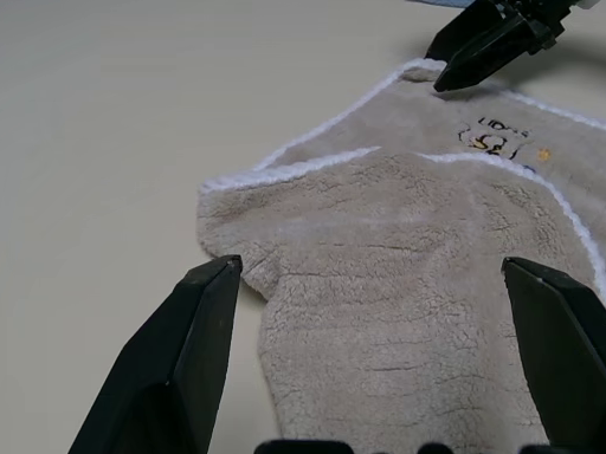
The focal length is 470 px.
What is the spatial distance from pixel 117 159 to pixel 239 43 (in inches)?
8.52

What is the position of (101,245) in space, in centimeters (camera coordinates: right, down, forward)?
(-12.1, 1.1, 28.8)

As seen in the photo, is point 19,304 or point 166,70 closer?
point 19,304

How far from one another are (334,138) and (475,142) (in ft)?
0.331

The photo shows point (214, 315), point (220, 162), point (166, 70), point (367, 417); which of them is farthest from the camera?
point (166, 70)

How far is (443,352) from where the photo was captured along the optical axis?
0.211 metres

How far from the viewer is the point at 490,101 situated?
369 millimetres

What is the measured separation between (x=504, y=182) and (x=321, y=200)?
11.3 centimetres

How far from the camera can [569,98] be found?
0.361 m

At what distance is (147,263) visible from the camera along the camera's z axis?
271 millimetres

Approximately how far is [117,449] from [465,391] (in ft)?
0.545

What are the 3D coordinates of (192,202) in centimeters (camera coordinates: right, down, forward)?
(-7.1, -1.5, 30.7)

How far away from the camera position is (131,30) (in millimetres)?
560

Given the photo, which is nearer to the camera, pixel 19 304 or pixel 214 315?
pixel 214 315

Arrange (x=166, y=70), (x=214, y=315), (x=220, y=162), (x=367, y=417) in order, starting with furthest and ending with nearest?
(x=166, y=70), (x=220, y=162), (x=367, y=417), (x=214, y=315)

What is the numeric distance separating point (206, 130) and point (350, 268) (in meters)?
0.197

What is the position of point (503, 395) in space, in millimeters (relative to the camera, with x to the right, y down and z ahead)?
(86, 72, 194)

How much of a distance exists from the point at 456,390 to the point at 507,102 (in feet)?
0.846

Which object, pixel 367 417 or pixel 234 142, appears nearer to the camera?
pixel 367 417

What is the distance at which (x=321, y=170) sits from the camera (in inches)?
11.43

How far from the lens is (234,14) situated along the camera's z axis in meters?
0.567

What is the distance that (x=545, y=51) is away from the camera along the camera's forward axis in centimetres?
42.8

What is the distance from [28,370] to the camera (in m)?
0.229
